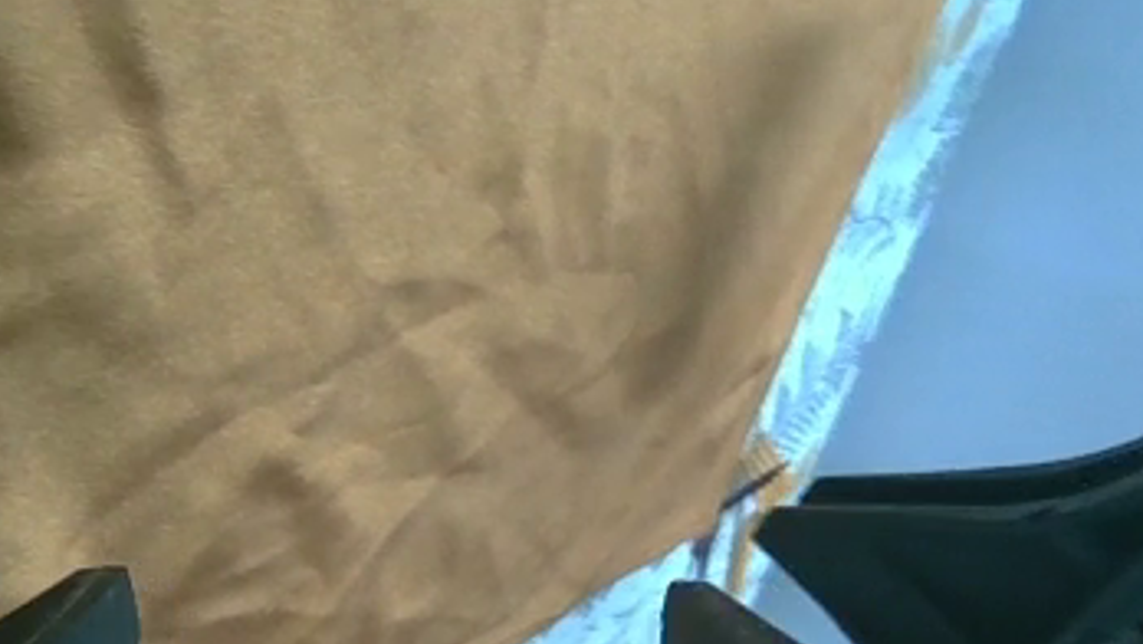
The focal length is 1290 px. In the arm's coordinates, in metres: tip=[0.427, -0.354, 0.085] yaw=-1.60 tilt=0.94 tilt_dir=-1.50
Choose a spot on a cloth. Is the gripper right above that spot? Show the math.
Cloth: pixel (238, 123)
Where the gripper would land: (41, 389)
Error right in the picture ≈ 0.039 m
Error up in the picture ≈ 0.022 m
Picture right, in the arm's axes = (cos(yaw), sin(yaw)) = (cos(-1.60), sin(-1.60)) = (-0.029, -1.000)
Picture up, in the arm's axes = (-sin(yaw), cos(yaw)) = (1.000, -0.029)
Move = error right × picture right + error up × picture up = 0.039 × (-0.029, -1.000) + 0.022 × (1.000, -0.029) = (0.021, -0.040) m
Goal = tip + move = (0.427, -0.354) + (0.021, -0.040) = (0.448, -0.394) m
Length of the move = √(0.021² + (-0.040)²) = 0.045 m
Lined up (within 0.02 m)? 0.045 ≥ 0.02, so no
